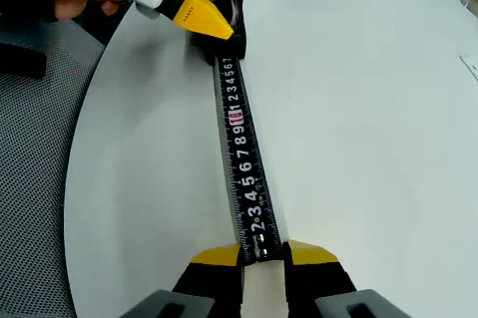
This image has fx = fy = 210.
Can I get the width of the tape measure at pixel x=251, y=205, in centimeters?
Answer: That'd be about 2.3 cm.
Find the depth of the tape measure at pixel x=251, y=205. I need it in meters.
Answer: I'd estimate 0.125 m.
